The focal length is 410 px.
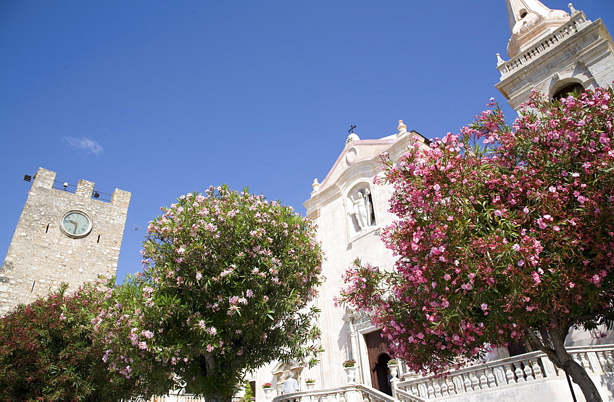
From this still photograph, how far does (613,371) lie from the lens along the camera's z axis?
8.45 meters

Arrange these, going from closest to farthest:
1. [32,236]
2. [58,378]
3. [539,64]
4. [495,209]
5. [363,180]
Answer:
[495,209], [58,378], [539,64], [363,180], [32,236]

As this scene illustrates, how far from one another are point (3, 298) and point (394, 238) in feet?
78.5

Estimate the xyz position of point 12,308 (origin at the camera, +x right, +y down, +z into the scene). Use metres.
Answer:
(-15.99, 5.85, 22.08)

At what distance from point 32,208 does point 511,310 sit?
28097 mm

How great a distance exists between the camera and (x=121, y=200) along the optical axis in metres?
29.7

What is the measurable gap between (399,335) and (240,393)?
52.3 ft

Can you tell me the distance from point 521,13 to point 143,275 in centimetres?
1992

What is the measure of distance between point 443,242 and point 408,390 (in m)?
6.73

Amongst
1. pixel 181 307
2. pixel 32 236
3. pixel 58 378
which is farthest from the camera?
pixel 32 236

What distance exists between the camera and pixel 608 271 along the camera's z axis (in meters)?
5.95

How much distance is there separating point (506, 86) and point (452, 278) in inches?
505

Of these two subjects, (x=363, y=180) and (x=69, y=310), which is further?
(x=363, y=180)

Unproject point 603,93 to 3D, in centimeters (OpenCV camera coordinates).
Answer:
(473, -171, 648)

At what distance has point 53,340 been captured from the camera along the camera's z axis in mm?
13141

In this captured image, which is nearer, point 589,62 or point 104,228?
point 589,62

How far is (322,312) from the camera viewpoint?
18391 mm

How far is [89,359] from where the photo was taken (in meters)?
13.1

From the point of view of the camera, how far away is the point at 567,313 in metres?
6.24

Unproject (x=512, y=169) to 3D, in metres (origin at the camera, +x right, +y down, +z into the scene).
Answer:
(3.48, -0.54, 6.89)

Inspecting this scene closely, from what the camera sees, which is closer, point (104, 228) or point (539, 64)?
point (539, 64)

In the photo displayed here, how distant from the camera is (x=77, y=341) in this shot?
13234 millimetres

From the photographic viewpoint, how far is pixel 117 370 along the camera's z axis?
9922 mm
